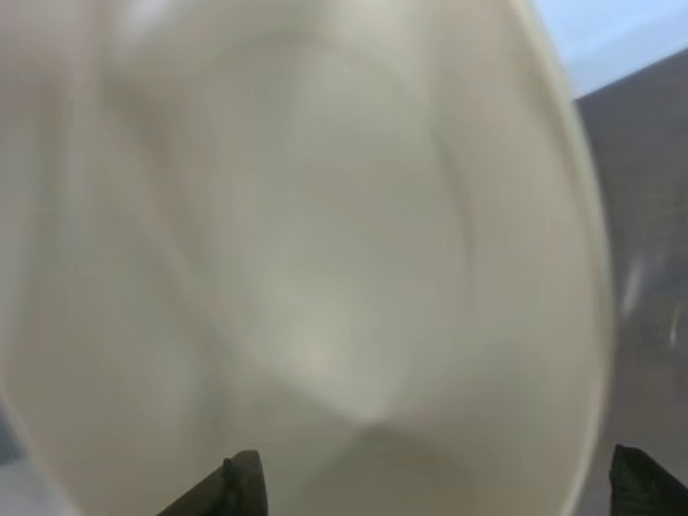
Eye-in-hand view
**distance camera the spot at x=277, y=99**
17.2 centimetres.

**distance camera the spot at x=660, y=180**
12.1 centimetres.

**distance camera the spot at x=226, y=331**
19.9 centimetres.

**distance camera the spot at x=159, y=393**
20.4 centimetres.

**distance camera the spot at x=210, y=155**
19.0 centimetres.

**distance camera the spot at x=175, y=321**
20.5 centimetres.

